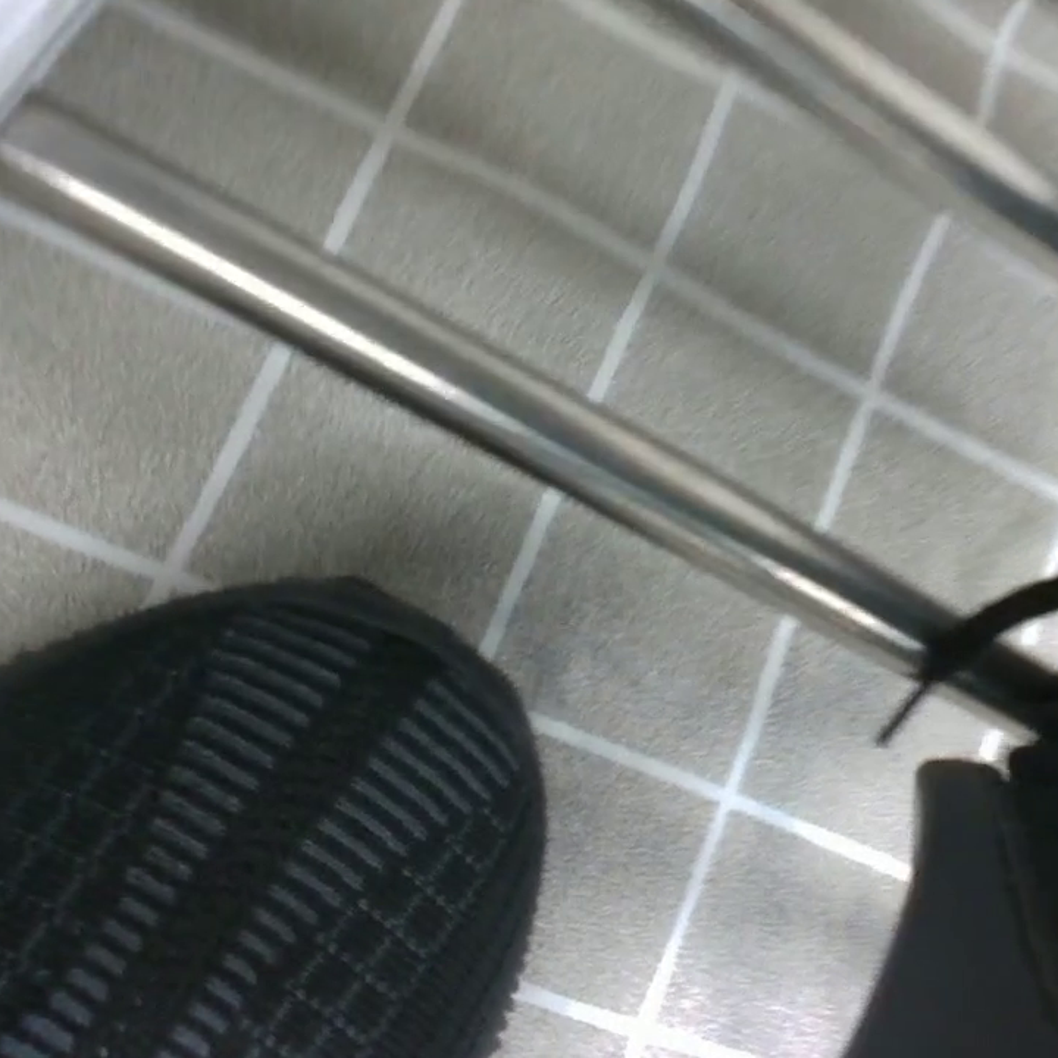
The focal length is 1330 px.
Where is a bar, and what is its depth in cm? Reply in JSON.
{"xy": [60, 166], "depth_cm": 12.0}
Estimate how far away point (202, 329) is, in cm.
20.4
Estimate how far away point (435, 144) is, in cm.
21.9
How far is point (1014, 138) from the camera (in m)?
0.26
